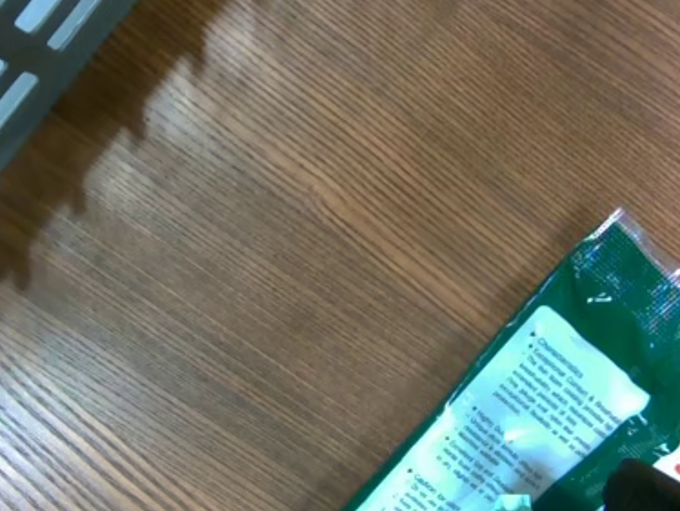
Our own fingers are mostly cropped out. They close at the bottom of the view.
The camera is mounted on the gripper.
**Question:** How far left/right must the TCP travel to sit in line with the green packet at (622,373)?
**Answer:** About 4.7 inches right.

**Question:** Would the gripper still be short of the green packet at (622,373) after advancing 10 inches in the direction it points? Yes or no?
**Answer:** No

